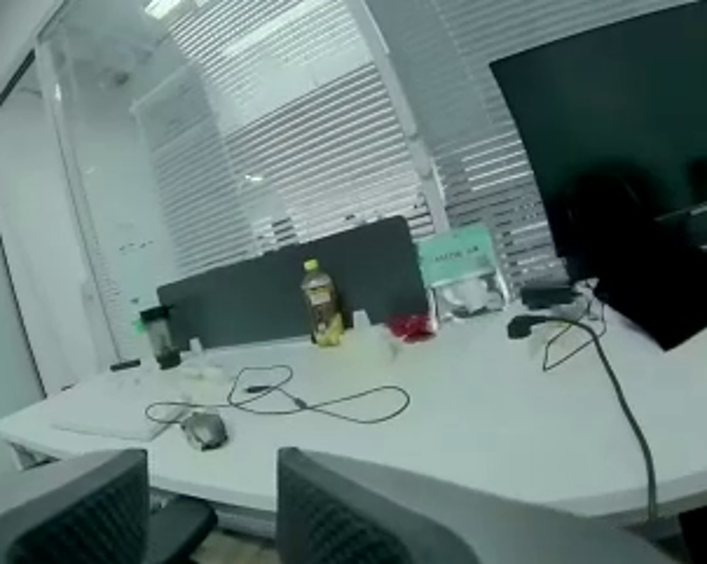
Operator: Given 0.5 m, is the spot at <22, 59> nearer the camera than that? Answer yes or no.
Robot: No
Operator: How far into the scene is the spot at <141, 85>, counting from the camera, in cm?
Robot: 100.5 cm
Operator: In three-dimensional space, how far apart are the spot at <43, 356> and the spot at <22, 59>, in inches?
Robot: 68.1 in
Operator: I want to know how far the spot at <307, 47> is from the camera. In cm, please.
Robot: 86.7 cm
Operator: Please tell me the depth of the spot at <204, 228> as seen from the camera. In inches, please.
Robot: 40.8 in
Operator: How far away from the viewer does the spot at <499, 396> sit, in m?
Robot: 0.463 m
